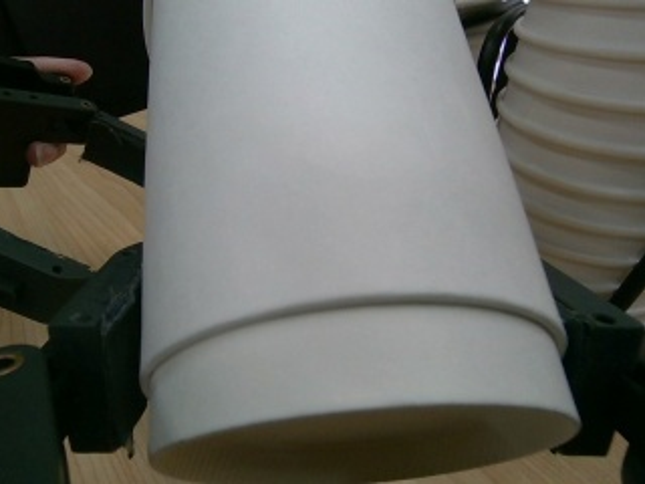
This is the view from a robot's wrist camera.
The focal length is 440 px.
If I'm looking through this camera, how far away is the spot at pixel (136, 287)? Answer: That's 74 millimeters.
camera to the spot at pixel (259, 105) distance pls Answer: Its depth is about 62 millimeters.
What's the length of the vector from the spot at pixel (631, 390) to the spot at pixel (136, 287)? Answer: About 80 millimeters.
